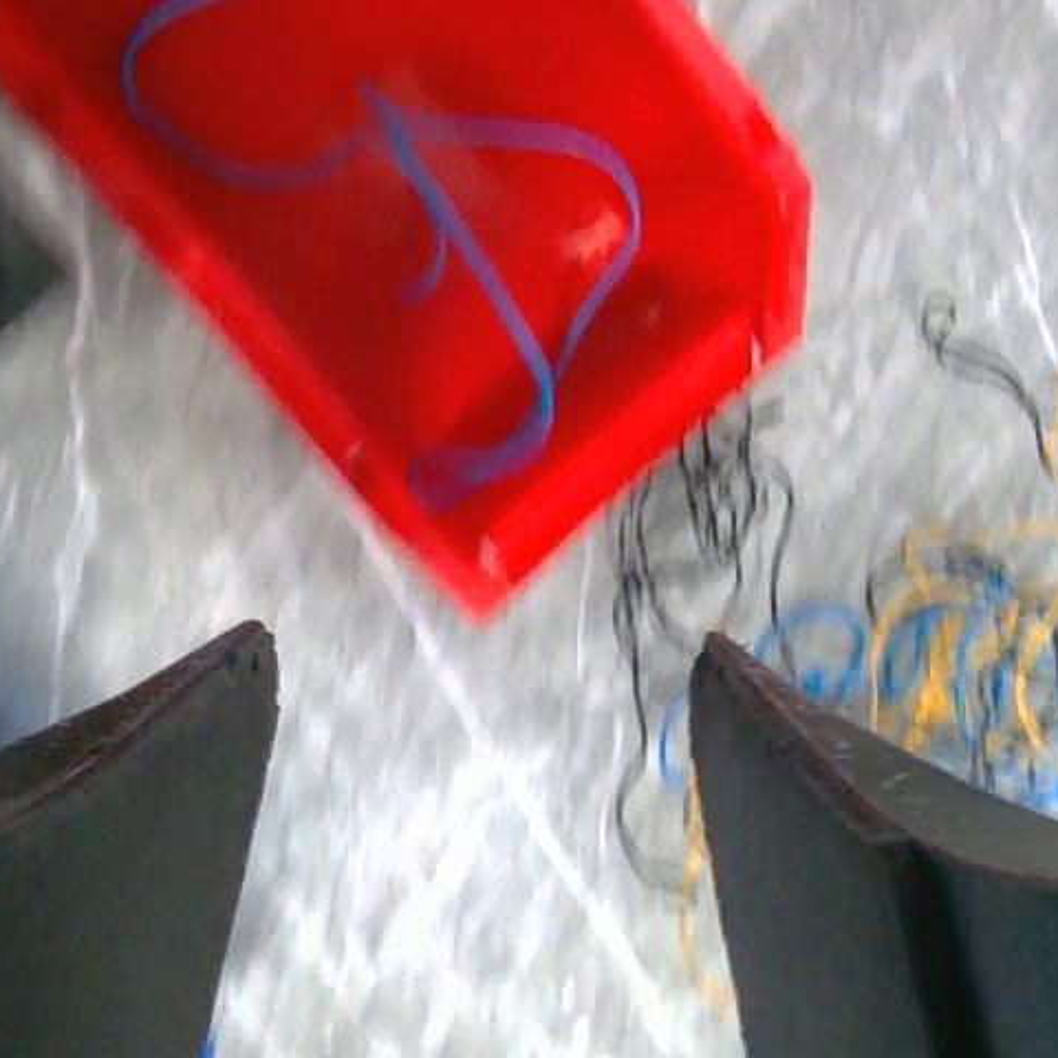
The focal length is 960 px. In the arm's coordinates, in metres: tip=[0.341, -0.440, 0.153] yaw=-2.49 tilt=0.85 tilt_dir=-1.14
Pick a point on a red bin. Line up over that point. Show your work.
Red bin: at (351, 307)
Spot straight below the gripper: (392, 566)
Offset right in the image ≈ -0.013 m
Offset up in the image ≈ 0.073 m
Image right, in the arm's axes = (cos(yaw), sin(yaw)) = (cos(-2.49), sin(-2.49)) = (-0.795, -0.606)
Image up, in the arm's axes = (-sin(yaw), cos(yaw)) = (0.606, -0.795)
Move = offset right × image right + offset up × image up = -0.013 × (-0.795, -0.606) + 0.073 × (0.606, -0.795) = (0.055, -0.050) m
Goal = tip + move = (0.341, -0.440) + (0.055, -0.050) = (0.396, -0.490) m
Length of the move = √(0.055² + (-0.050)²) = 0.074 m
Lined up before moving (within 0.02 m)? 0.074 ≥ 0.02, so no
